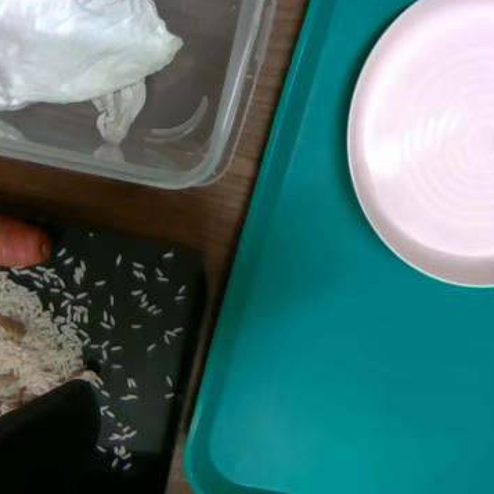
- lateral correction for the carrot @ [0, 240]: 7 inches left
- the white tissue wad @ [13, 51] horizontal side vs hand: left
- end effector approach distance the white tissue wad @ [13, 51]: 7 inches
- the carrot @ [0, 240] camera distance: 10 inches
